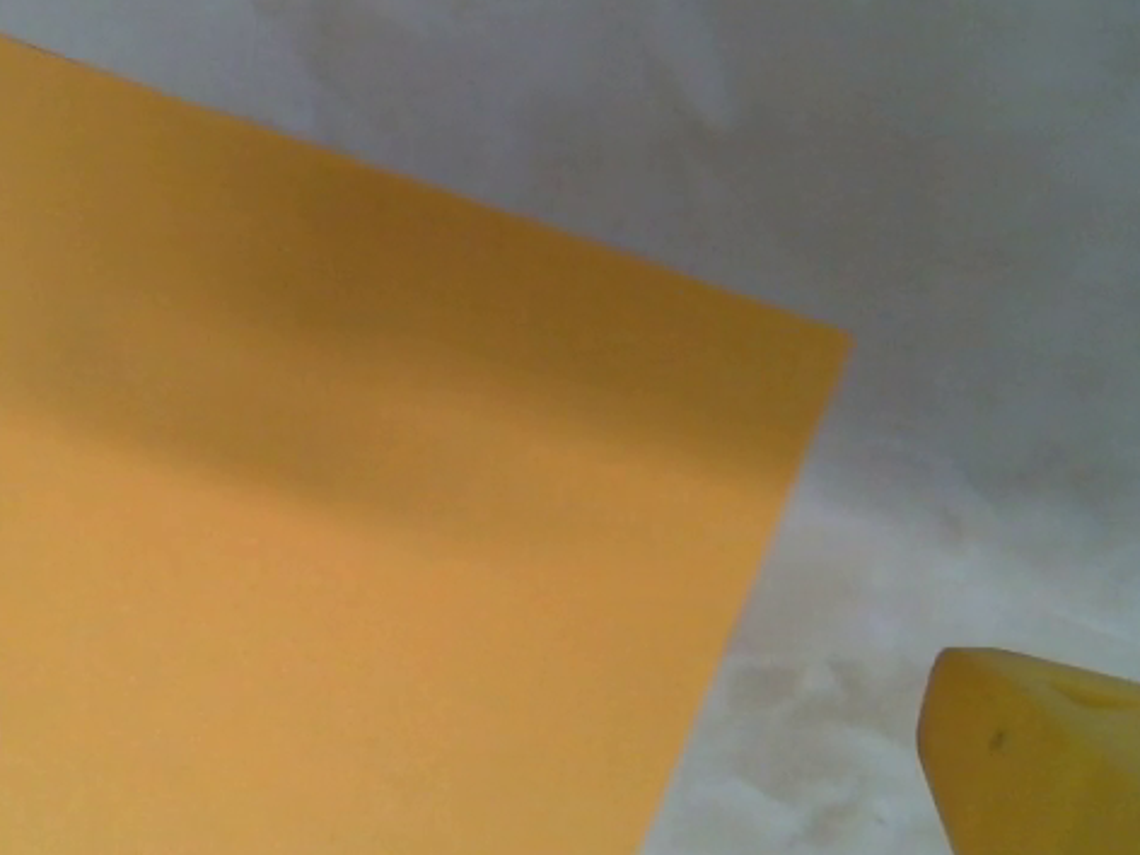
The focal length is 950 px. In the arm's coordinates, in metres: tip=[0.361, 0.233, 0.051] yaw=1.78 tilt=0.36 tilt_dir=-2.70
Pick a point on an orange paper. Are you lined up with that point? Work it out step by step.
Orange paper: at (336, 498)
Spot straight below the gripper: (480, 559)
Gap right in the picture ≈ -0.021 m
Gap up in the picture ≈ 0.008 m
Picture right, in the arm's axes = (cos(yaw), sin(yaw)) = (cos(1.78), sin(1.78)) = (-0.208, 0.978)
Picture up, in the arm's axes = (-sin(yaw), cos(yaw)) = (-0.978, -0.208)
Move = gap right × picture right + gap up × picture up = -0.021 × (-0.208, 0.978) + 0.008 × (-0.978, -0.208) = (-0.003, -0.022) m
New position = tip + move = (0.361, 0.233) + (-0.003, -0.022) = (0.358, 0.211) m
Distance to move = √((-0.003)² + (-0.022)²) = 0.022 m
Lined up (within 0.02 m)? 0.022 ≥ 0.02, so no
